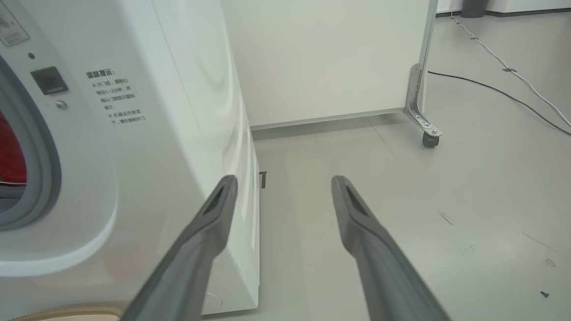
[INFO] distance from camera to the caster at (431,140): 778 mm
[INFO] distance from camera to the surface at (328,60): 760 mm
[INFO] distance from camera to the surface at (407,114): 882 mm
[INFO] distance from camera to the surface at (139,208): 247 mm
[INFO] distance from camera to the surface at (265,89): 805 mm
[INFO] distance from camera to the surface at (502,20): 2104 mm
